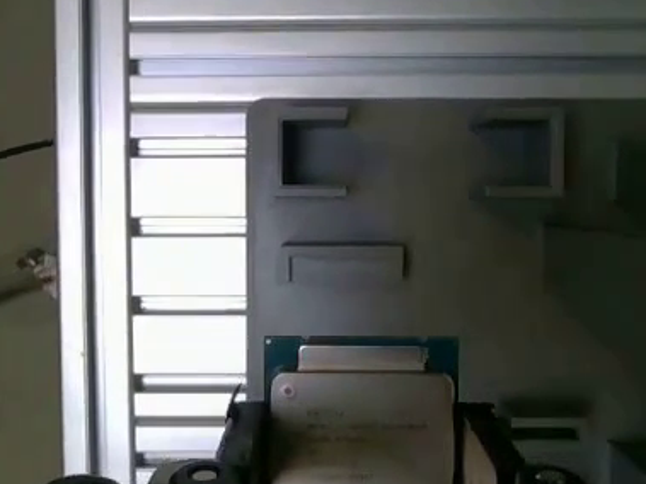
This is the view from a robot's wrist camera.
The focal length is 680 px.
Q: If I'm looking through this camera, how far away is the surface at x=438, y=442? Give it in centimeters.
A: About 15.7 centimeters.
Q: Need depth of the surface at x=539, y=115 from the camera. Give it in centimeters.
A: About 28.9 centimeters.
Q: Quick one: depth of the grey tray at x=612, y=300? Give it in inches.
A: About 9.5 inches.
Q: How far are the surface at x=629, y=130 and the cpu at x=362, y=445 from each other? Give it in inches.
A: About 9.6 inches.
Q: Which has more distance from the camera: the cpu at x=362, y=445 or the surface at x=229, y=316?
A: The surface at x=229, y=316.
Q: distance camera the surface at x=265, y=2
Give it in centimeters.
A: About 32.7 centimeters.
